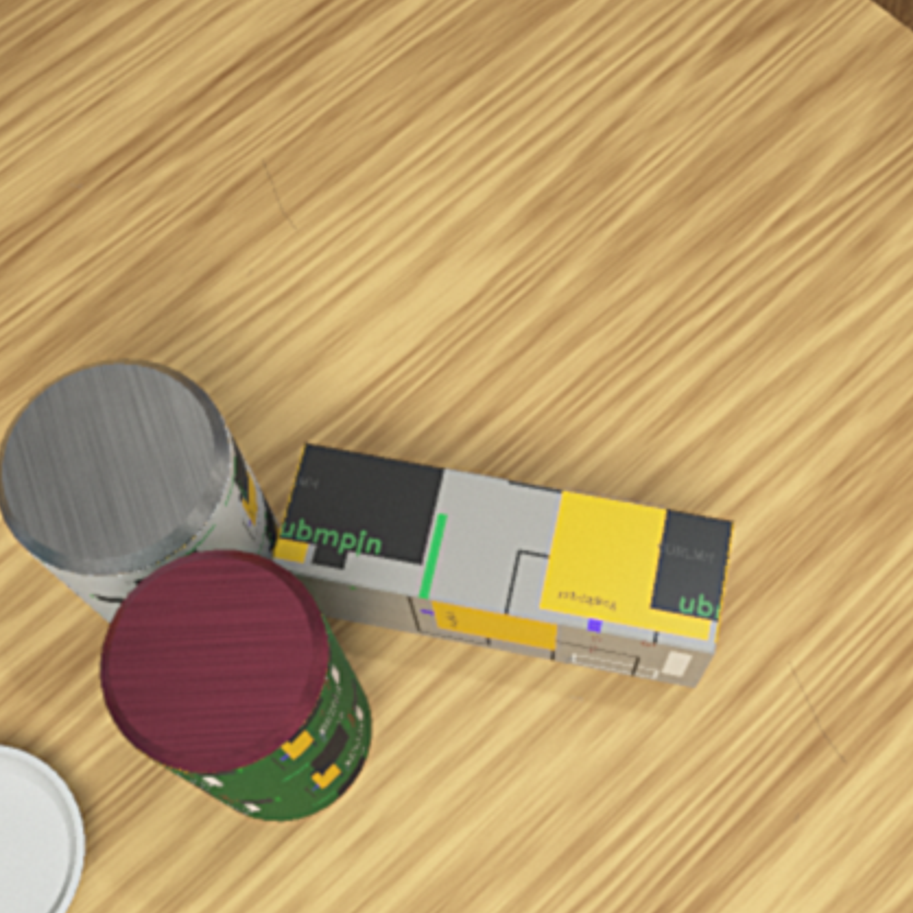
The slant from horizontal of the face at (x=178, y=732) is 0 deg.
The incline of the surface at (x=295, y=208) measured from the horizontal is 0 deg.
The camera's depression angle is 67 deg.
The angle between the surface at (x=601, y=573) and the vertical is 90 deg.
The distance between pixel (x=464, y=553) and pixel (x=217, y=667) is 0.110 m.
